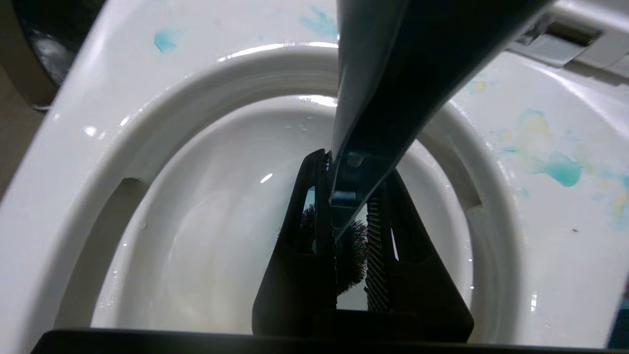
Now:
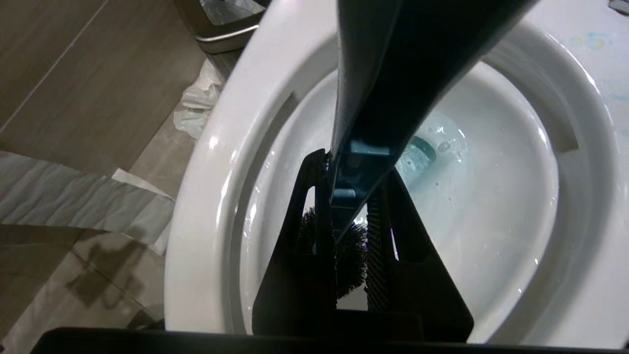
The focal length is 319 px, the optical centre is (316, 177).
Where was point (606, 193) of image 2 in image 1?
[513, 268]
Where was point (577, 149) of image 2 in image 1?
[480, 205]
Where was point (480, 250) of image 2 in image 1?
hidden
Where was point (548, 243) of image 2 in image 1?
hidden
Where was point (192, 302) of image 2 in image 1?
out of view
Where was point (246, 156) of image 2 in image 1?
[59, 283]
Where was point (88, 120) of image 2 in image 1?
out of view
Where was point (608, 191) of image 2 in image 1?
[515, 266]
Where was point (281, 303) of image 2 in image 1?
on the gripper
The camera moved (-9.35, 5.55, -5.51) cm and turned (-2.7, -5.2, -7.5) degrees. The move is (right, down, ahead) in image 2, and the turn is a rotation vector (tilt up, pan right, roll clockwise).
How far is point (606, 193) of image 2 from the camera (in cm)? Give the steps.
Same point in image 1: (513, 268)
Lens distortion: small
Without the rotation = (513, 268) rotated by (2.7, 5.2, 7.5) degrees = (538, 285)
Parallax in y = 285 - 193 = 92 px
Pixels from centre = 285 - 177 = 108 px
Depth = (focal length * move down - pixels from centre * move ahead) / parallax = (319 * 5.55 - 108 * (-5.51)) / 92 = (1770.45 - (-595.08)) / 92 = 2365.53 / 92 = 25.7 cm
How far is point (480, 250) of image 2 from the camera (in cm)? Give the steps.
Same point in image 1: hidden, so can't triangulate
Depth: about 35.2 cm
